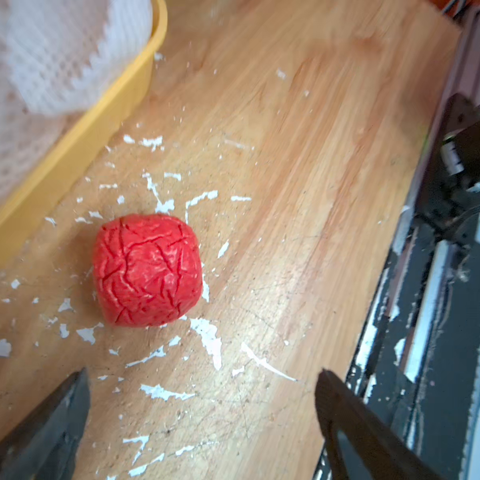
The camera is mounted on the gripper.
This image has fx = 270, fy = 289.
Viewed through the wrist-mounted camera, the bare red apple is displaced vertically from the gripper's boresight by 1.0 cm up.
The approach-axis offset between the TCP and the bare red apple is 5.2 cm.
